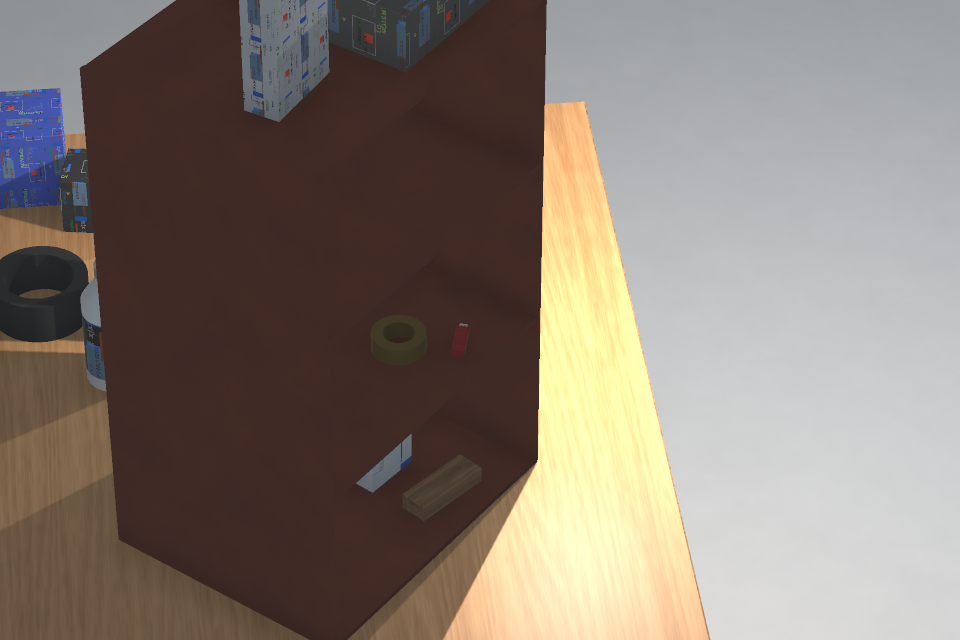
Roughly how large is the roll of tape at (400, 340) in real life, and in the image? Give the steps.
Physical size ≈ 5.4 cm
Endpoints: (371, 340), (426, 340)
Size in the image = 426 - 371 = 55 px
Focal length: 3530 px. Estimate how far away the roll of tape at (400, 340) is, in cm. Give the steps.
Depth = focal length × physical size / size in the image = 3530 × 5.4 / 55 = 346.6 cm
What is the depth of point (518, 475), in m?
3.616
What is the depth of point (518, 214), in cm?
344.8
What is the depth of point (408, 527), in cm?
355.4
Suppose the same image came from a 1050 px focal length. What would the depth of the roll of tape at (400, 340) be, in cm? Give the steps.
Depth = focal length × physical size / size in the image = 1050 × 5.4 / 55 = 103.1 cm
